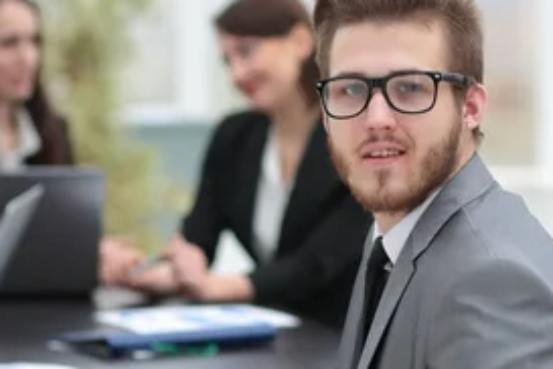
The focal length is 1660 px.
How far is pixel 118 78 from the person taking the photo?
745 cm

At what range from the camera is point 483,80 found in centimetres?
182

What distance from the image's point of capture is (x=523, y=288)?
5.39 feet

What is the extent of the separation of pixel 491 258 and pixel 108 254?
7.22 ft

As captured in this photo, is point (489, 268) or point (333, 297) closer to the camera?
point (489, 268)

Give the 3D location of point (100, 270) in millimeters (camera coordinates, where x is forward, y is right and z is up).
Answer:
(3665, -391, -191)

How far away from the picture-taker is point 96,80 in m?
7.37

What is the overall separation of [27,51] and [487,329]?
8.76ft

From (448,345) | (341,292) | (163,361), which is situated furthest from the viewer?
(341,292)

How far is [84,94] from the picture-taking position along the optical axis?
7.35 meters

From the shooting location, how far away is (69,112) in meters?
7.33

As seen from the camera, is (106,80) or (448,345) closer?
(448,345)

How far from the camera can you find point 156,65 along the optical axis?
28.5 ft

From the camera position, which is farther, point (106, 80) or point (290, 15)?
point (106, 80)

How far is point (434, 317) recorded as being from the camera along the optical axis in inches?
66.2

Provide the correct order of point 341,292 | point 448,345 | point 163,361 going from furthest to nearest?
point 341,292 > point 163,361 > point 448,345

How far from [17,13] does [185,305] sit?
1024 mm

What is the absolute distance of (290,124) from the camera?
3809 millimetres

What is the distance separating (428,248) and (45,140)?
2532 millimetres

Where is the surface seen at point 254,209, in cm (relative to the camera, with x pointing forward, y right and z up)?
(388, -5, -6)

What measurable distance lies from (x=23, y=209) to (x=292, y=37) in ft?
3.20

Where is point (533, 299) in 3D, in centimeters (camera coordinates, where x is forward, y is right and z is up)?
(164, 25, -11)

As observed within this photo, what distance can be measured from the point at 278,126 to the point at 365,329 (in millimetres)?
2007
